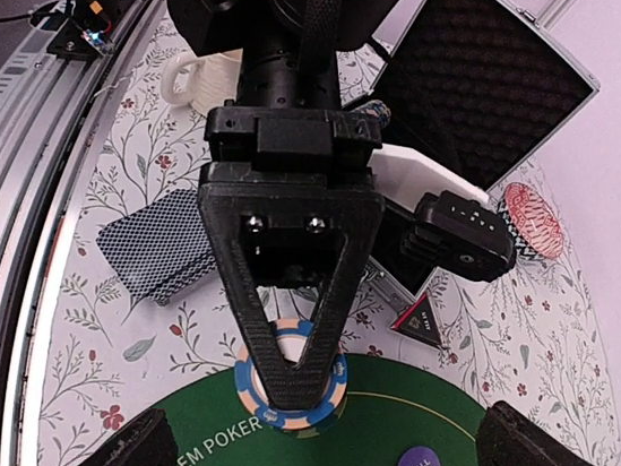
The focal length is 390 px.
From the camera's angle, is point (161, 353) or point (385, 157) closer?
point (385, 157)

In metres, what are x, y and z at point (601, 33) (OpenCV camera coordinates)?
(0.535, -0.373, 0.506)

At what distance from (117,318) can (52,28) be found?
0.408m

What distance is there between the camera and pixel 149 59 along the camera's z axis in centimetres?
42.1

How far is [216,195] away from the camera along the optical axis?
125 millimetres

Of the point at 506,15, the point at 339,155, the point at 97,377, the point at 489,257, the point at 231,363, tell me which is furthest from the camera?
the point at 506,15

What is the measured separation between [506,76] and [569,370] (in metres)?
0.385

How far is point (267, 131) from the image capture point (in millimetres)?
128

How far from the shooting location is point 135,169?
341 millimetres

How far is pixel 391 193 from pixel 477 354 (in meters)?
0.282

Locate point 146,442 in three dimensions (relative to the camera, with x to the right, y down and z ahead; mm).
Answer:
(-39, 49, 76)

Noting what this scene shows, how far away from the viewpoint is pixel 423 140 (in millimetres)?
464

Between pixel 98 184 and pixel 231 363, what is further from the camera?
pixel 98 184

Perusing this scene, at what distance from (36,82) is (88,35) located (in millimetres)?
87

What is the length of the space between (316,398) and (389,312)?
256 millimetres

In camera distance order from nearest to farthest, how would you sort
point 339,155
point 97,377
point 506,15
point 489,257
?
point 339,155 → point 489,257 → point 97,377 → point 506,15

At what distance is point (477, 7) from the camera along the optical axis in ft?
1.066

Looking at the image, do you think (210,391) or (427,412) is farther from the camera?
(427,412)

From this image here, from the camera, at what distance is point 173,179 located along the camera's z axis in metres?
0.351

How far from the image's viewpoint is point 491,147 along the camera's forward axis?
0.418 meters

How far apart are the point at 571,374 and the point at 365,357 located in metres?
0.324

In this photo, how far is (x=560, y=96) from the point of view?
323 mm

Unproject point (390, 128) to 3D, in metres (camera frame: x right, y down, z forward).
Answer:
(0.102, -0.133, 0.472)
